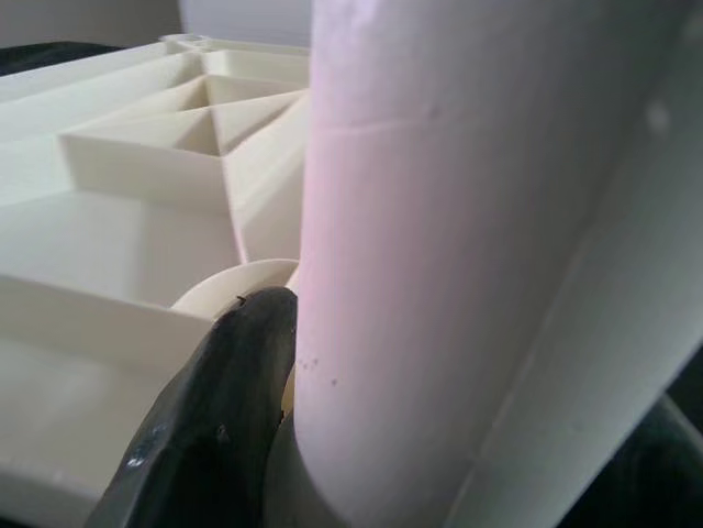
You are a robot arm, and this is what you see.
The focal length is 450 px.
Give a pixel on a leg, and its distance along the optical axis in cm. (439, 219), 4.9 centimetres
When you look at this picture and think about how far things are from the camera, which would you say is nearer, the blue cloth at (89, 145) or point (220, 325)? not in the image
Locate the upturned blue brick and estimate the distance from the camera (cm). not in view
